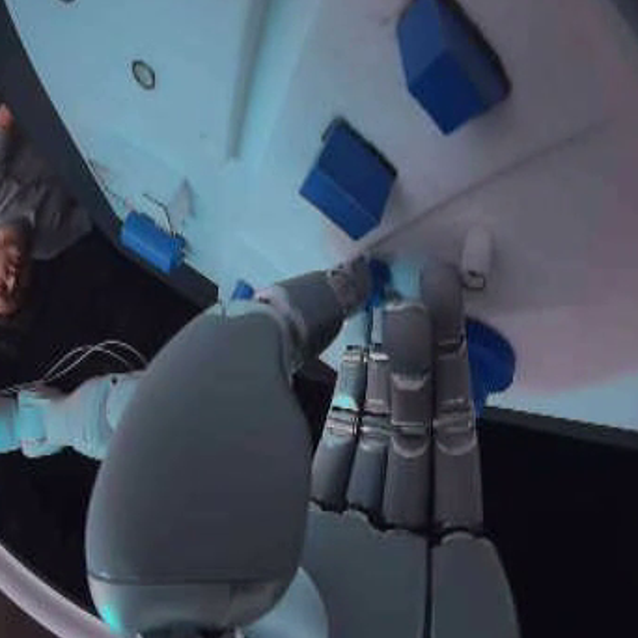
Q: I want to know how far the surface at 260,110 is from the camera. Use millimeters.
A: 75
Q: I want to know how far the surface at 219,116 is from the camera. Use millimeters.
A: 78
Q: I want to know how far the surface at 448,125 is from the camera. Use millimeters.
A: 37
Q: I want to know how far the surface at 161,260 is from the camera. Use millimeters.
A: 203
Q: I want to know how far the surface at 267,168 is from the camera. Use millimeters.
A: 96
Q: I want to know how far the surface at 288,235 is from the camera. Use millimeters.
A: 131
